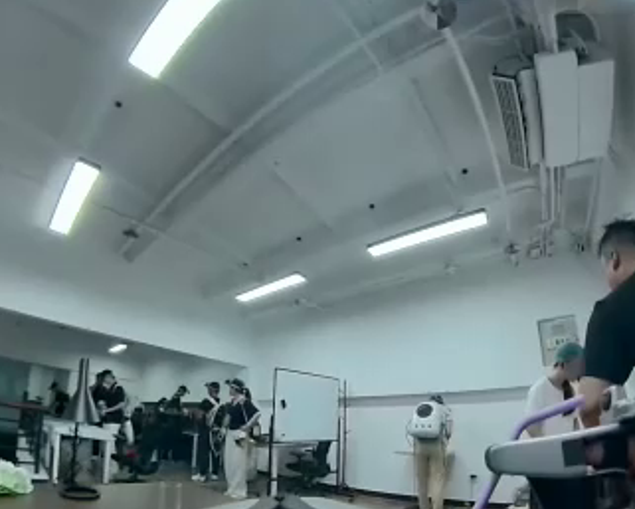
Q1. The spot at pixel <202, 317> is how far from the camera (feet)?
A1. 16.3 feet

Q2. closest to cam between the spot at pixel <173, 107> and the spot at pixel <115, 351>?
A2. the spot at pixel <173, 107>

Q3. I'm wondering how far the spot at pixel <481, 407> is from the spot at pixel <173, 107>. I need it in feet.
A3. 15.0 feet

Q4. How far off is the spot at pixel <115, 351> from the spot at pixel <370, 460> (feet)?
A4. 16.8 feet

